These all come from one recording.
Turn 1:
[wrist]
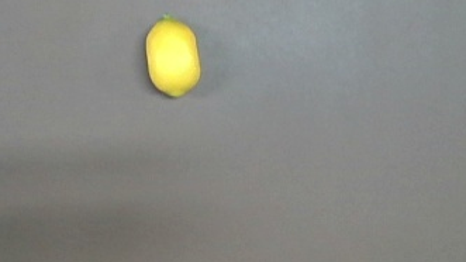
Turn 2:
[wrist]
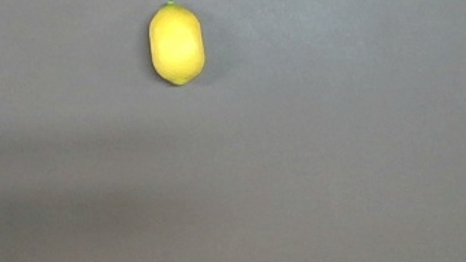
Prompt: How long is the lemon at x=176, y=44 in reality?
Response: 91 mm.

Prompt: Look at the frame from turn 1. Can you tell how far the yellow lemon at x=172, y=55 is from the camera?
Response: 585 mm.

